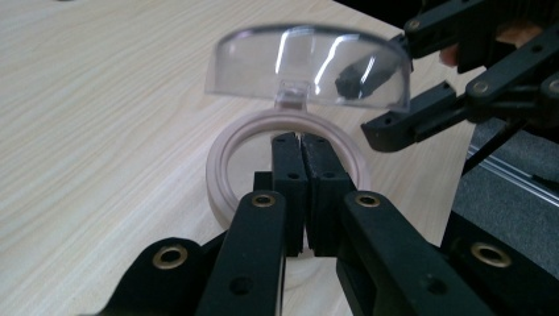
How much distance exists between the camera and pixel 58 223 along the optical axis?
201 millimetres

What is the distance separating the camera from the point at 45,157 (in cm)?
23.0

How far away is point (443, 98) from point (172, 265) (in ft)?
0.399

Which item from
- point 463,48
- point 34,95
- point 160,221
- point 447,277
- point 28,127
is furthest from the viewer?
point 34,95

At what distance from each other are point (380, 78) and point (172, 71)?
0.247m

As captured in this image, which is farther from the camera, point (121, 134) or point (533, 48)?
point (121, 134)

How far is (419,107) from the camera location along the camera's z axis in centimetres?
12.6

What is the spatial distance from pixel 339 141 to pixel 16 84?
312mm

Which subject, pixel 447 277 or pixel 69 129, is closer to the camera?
pixel 447 277

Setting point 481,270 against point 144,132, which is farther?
point 144,132

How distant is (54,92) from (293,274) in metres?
0.275

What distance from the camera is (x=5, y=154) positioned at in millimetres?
227

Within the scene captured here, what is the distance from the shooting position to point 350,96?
0.126m

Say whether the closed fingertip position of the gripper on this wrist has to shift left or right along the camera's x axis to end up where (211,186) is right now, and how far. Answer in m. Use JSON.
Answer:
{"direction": "left", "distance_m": 0.040}

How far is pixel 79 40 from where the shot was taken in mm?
319

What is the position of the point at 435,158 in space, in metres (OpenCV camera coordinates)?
(0.153, 0.000, 0.279)

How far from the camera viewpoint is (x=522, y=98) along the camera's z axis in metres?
0.110

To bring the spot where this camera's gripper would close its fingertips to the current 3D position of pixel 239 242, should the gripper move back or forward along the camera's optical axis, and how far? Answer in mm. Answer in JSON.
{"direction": "back", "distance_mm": 53}

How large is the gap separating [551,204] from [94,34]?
4.800 ft

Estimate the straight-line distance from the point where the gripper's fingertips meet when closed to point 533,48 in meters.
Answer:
0.103

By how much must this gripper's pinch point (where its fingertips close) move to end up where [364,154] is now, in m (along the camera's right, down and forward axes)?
(0.071, -0.005, 0.159)

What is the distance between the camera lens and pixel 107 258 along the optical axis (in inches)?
7.53

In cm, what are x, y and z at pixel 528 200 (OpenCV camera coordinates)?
(92.7, 15.9, 105.8)

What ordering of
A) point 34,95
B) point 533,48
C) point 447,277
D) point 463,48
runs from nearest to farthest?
point 447,277, point 533,48, point 463,48, point 34,95

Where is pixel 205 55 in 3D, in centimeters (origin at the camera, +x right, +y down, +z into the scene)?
(-8.5, -11.7, 32.7)

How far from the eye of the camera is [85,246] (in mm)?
194

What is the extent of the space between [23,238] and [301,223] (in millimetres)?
215
